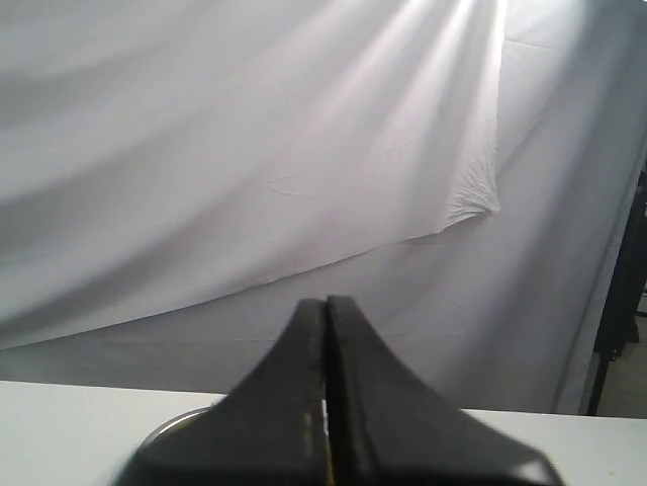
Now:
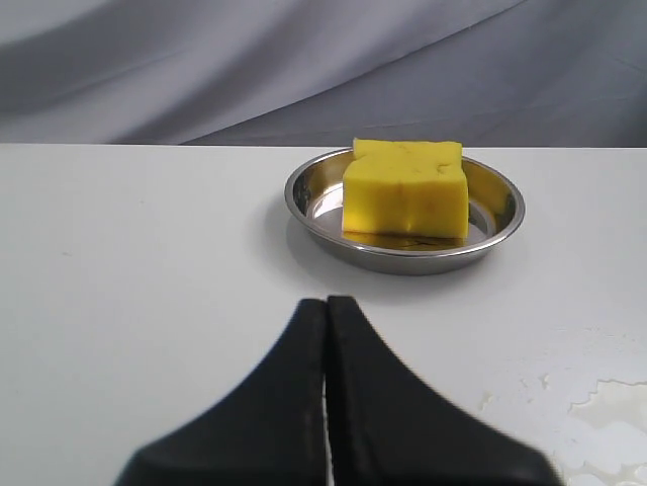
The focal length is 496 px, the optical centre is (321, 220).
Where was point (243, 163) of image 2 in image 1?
[89, 413]
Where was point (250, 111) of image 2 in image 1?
[114, 317]
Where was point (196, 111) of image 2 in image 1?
[54, 312]
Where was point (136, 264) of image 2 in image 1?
out of view
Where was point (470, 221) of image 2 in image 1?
out of view
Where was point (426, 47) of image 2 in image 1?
[293, 275]
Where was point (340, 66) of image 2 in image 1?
[213, 283]
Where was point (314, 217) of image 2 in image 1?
out of view
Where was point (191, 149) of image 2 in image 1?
[35, 389]
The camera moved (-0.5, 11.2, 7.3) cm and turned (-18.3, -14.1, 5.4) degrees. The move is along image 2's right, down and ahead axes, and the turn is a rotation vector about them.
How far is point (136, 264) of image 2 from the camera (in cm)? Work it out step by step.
In image 1: out of view, so can't triangulate
Depth: about 44.7 cm
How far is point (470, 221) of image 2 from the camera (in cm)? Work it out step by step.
In image 1: out of view, so can't triangulate
Depth: about 50.4 cm
